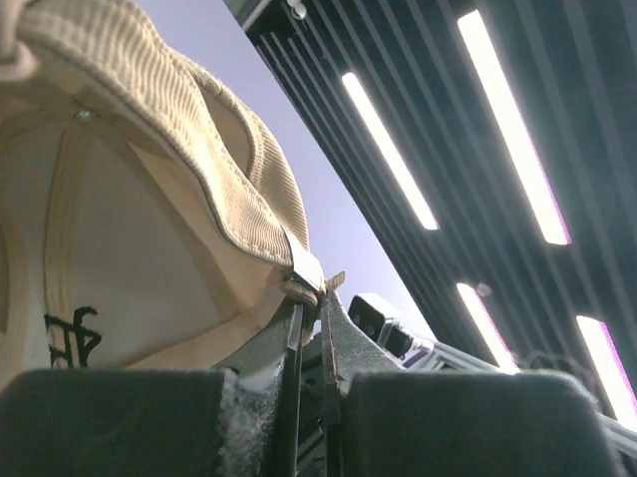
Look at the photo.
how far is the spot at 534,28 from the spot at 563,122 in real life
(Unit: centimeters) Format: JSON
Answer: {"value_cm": 39}
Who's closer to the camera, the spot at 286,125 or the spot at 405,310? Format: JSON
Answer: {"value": "spot at 286,125"}
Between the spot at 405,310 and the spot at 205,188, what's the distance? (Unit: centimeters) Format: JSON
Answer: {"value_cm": 84}
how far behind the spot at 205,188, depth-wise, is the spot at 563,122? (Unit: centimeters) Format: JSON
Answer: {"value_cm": 150}
